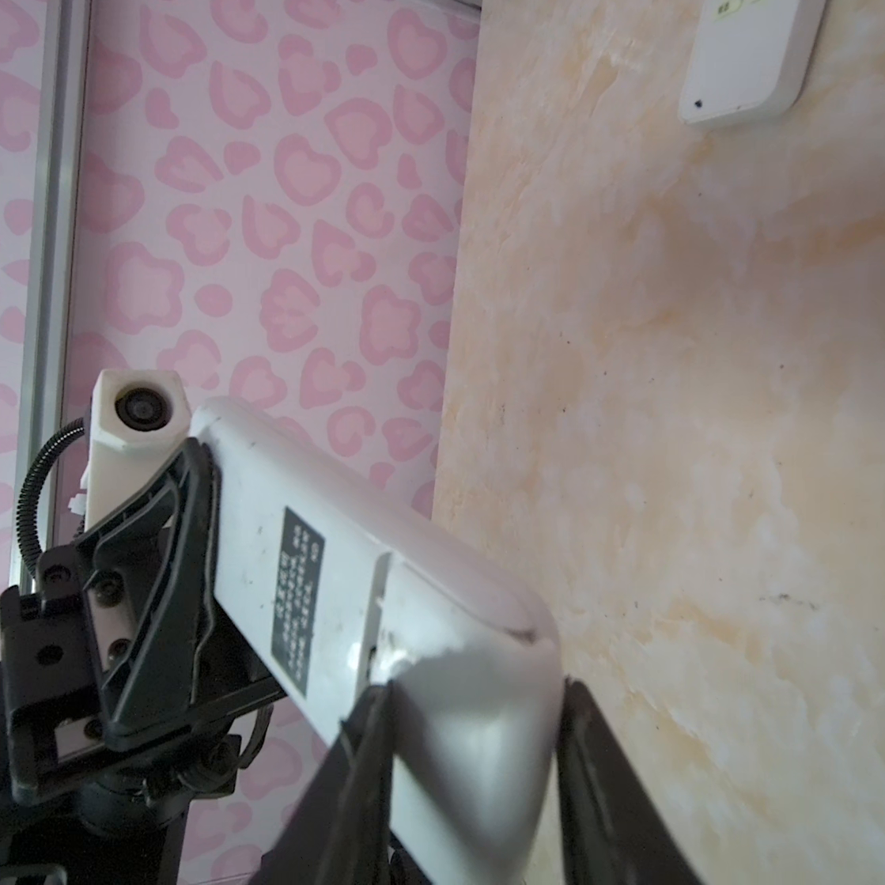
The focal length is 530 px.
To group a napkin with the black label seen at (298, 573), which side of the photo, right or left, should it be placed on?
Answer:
left
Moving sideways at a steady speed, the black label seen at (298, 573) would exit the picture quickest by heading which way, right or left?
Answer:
left
